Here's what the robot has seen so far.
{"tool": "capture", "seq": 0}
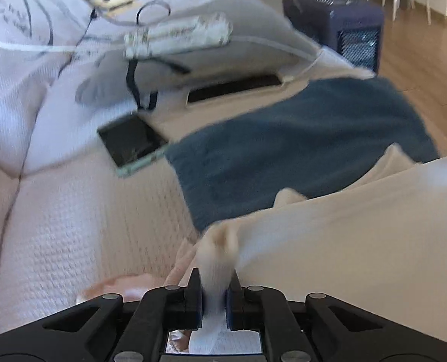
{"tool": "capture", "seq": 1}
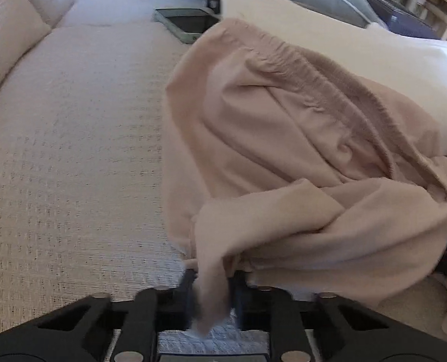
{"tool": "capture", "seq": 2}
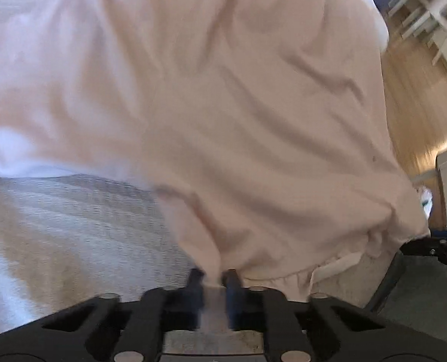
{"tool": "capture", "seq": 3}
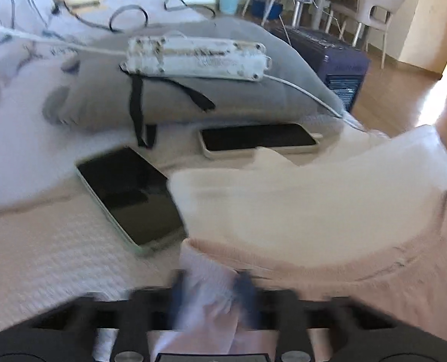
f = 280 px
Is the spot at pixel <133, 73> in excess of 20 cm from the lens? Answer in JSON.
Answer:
{"estimate": true}
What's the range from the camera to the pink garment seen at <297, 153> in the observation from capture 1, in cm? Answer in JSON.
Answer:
{"estimate_cm": 14.2}
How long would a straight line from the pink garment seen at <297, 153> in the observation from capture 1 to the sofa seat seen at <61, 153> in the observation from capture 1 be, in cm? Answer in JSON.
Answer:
{"estimate_cm": 14.2}
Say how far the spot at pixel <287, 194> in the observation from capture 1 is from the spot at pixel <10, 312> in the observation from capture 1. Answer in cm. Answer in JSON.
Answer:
{"estimate_cm": 14.7}
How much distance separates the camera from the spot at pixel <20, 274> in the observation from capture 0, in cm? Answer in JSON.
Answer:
{"estimate_cm": 25.3}
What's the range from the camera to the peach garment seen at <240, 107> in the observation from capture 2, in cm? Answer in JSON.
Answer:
{"estimate_cm": 18.1}
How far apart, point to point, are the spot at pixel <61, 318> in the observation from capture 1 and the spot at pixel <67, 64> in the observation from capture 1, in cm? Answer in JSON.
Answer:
{"estimate_cm": 22.4}
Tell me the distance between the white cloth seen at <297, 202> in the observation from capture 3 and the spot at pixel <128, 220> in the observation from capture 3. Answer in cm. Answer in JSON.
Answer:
{"estimate_cm": 14.6}
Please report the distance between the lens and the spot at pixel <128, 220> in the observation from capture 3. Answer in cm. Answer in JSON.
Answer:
{"estimate_cm": 24.4}
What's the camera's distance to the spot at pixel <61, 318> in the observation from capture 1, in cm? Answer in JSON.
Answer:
{"estimate_cm": 6.8}
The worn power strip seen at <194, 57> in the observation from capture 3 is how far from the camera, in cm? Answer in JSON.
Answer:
{"estimate_cm": 33.1}
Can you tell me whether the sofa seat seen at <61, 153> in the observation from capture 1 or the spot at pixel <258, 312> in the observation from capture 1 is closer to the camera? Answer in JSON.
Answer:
{"estimate": "spot at pixel <258, 312> in the observation from capture 1"}
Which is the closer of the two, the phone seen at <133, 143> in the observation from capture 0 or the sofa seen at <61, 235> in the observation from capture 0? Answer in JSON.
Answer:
{"estimate": "sofa"}
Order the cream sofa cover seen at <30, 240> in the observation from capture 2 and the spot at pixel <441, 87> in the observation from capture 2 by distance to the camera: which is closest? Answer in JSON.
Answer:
{"estimate": "cream sofa cover seen at <30, 240> in the observation from capture 2"}
